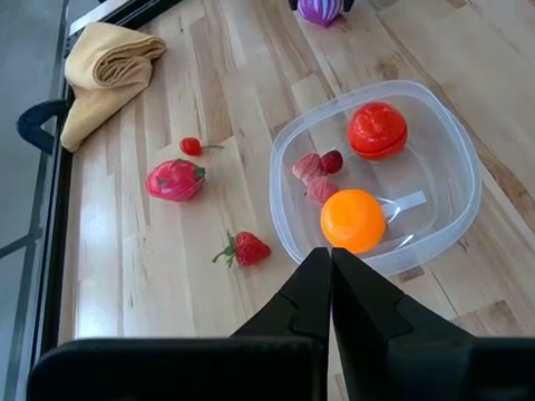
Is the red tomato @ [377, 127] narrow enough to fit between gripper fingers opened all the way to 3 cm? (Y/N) N
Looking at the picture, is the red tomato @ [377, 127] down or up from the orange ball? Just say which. up
